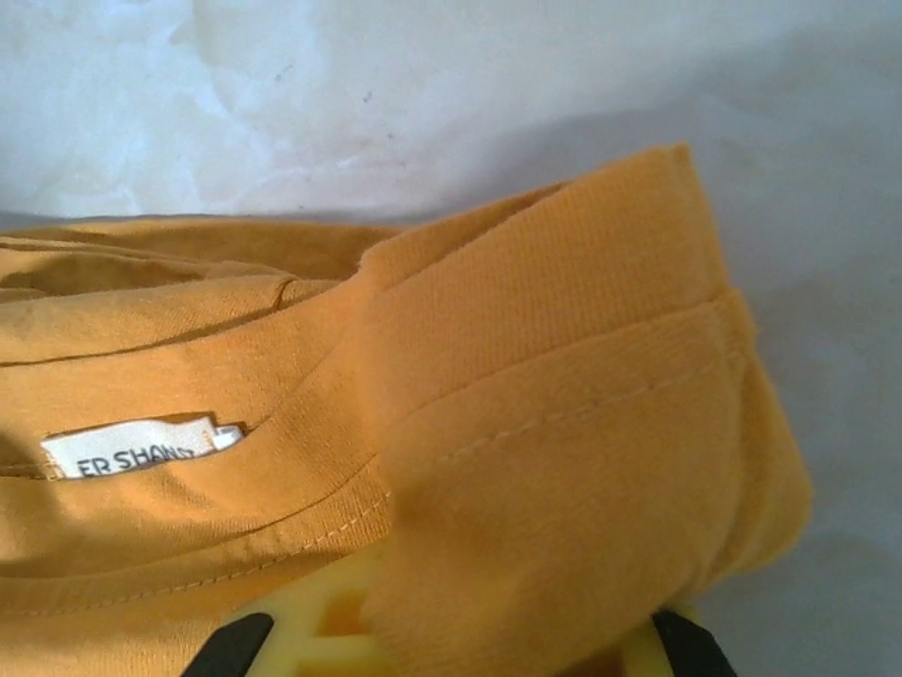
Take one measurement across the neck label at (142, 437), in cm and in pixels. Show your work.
True span ≈ 1.0 cm
Opposite edges: (139, 419), (148, 468)
Apparent span = √((148 - 139)² + (468 - 419)²) = 50 px
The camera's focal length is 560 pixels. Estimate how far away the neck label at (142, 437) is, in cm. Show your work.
Depth = focal length · true span / apparent span = 560 · 1.0 / 50 = 11.2 cm
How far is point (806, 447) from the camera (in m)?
0.075
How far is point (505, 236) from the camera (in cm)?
7.7
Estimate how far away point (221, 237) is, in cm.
11.5
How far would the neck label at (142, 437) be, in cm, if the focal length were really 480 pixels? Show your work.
Depth = focal length · true span / apparent span = 480 · 1.0 / 50 = 9.6 cm
